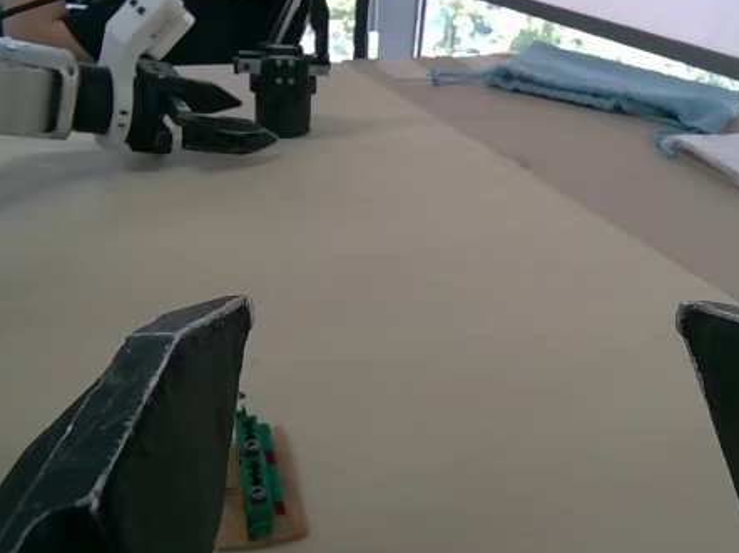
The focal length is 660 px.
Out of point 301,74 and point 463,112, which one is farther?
point 463,112

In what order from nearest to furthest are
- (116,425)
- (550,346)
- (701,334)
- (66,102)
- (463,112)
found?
(116,425), (701,334), (550,346), (66,102), (463,112)

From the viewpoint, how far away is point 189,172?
1.608 feet

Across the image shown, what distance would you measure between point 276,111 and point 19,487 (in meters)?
0.520

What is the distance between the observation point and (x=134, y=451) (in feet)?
0.216

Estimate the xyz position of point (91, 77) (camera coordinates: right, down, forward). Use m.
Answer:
(-0.193, -0.139, 0.468)

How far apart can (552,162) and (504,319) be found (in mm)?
266

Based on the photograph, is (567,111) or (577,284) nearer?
(577,284)

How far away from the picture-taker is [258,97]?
0.553m

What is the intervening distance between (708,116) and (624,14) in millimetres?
465

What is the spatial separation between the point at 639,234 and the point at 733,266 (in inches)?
2.58

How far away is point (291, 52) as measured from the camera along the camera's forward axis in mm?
551

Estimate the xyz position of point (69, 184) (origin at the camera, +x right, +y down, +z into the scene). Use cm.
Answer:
(-20.2, -6.3, 45.9)

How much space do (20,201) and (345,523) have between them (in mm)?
319

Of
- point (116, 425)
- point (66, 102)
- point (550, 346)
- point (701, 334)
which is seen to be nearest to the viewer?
point (116, 425)

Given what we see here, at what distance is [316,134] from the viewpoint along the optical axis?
1.906 ft

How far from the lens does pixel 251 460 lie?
24.8cm

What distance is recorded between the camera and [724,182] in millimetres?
555

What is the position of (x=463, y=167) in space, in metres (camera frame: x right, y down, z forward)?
(0.079, -0.090, 0.540)

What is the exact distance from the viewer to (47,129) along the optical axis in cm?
46.2

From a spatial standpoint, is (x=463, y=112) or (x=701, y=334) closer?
(x=701, y=334)

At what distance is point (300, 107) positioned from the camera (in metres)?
0.562

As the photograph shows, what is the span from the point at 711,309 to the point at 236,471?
0.200 m
